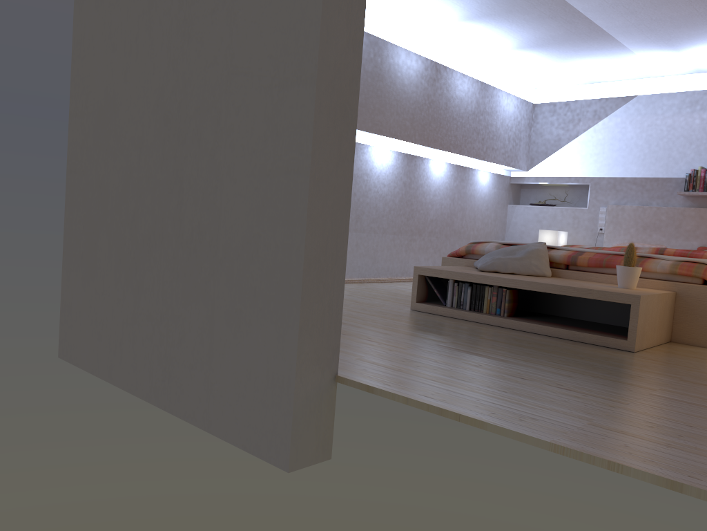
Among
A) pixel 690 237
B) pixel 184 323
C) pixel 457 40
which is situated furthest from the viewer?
pixel 690 237

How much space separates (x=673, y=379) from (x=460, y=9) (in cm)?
356

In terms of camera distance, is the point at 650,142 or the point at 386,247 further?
the point at 650,142

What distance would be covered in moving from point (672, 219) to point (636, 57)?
67.0 inches

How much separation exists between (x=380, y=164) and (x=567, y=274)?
7.73ft

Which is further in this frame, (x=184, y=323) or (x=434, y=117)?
(x=434, y=117)

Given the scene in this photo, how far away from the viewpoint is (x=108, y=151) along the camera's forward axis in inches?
122

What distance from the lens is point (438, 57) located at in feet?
19.8

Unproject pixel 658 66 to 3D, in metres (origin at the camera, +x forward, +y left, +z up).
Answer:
(6.18, -3.08, 2.01)

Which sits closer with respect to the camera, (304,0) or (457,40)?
(304,0)

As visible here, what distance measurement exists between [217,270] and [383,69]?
141 inches

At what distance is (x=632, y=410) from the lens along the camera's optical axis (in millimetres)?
2111

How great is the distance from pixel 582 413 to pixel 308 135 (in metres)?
1.30

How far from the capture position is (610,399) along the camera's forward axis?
87.7 inches

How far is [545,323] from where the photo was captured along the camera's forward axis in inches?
146

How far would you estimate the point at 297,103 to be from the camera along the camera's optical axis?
6.99 feet

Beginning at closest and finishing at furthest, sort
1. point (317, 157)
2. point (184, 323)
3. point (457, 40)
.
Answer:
point (317, 157)
point (184, 323)
point (457, 40)

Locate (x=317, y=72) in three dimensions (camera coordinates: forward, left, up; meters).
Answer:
(2.07, 0.12, 0.65)

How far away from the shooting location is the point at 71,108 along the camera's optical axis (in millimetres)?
3394

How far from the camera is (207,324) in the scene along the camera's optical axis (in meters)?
2.50

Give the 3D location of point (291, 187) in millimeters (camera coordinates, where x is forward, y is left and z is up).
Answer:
(2156, 220, 273)

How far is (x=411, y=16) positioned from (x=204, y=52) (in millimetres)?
3257

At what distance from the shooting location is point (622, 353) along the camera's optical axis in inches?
126
